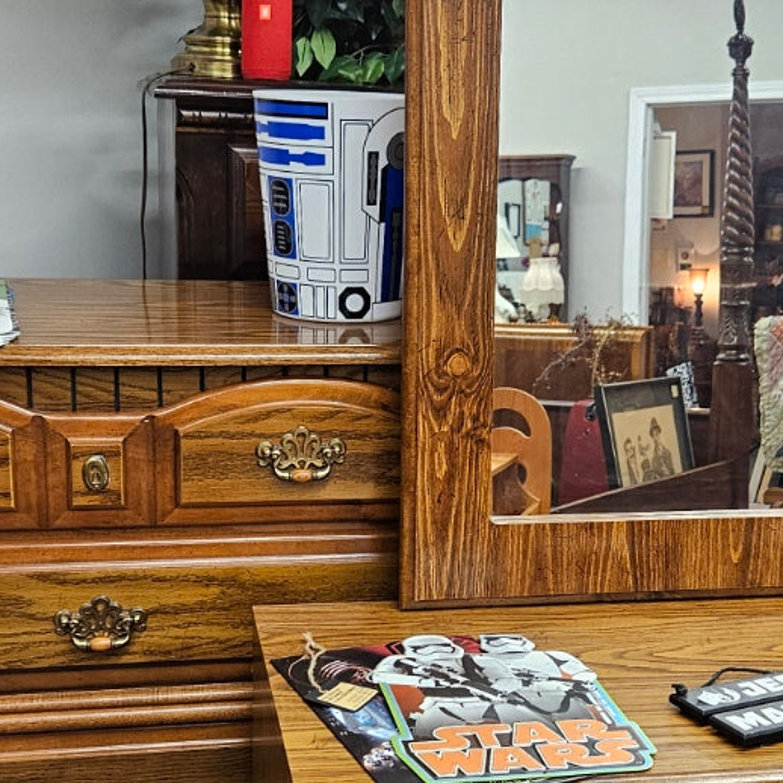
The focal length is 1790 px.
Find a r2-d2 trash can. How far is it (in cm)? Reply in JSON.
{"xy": [331, 200], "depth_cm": 188.9}
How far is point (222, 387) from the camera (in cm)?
181.9
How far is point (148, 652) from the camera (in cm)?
186.6
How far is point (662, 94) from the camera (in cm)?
169.9
